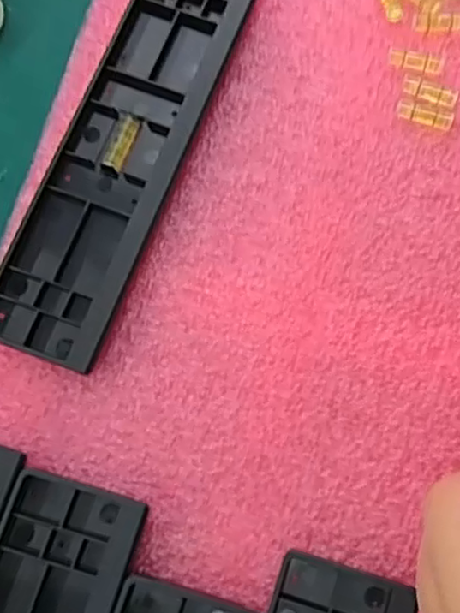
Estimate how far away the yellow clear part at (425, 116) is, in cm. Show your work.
Edges: (397, 108), (453, 123)
Real size ≈ 2.1 cm
Size in the image = √((453 - 397)² + (123 - 108)²) = 58 px
Focal length ≈ 660 px
Depth = focal length × real size / size in the image = 660 × 2.1 / 58 = 23.9 cm
